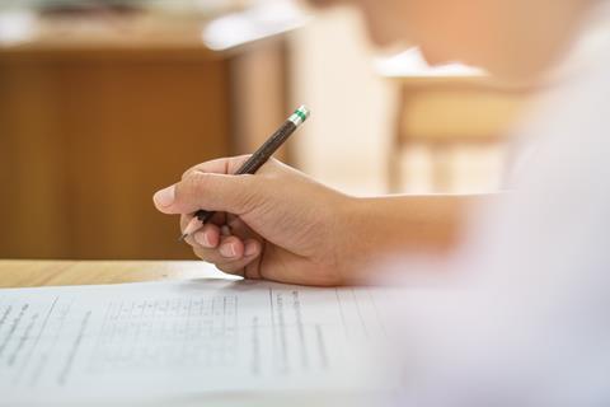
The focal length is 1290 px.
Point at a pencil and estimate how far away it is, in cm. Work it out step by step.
Location: (256, 162)
Endpoints: (179, 239), (306, 108)
Size in the image = √((306 − 179)² + (239 − 108)²) = 182 px
Physical size ≈ 12.3 cm
Depth = focal length × physical size ÷ size in the image = 1290 × 12.3 ÷ 182 = 87.2 cm
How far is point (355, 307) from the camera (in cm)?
78.8
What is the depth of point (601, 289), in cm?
65.7
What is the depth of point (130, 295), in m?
0.819
